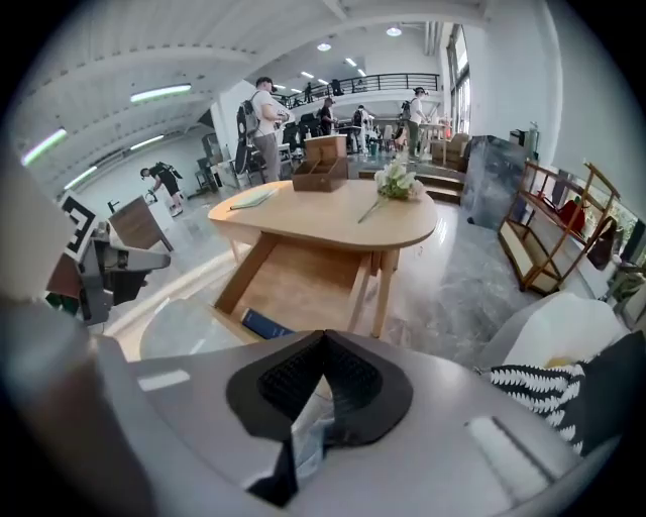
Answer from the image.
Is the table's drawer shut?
No, it's open.
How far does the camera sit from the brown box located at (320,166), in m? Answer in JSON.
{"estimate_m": 0.580}
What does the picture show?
A robot gripper's view of a wooden table with an open drawer, a wooden box and white flowers on top, in a large bright room with several people in the background.
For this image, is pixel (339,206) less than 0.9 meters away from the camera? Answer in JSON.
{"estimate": true}
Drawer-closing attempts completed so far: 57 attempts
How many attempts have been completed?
57 attempts have been completed.
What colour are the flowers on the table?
White, with green leaves.
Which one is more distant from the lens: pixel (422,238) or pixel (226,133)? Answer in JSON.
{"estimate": "pixel (226,133)"}
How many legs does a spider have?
Eight legs.
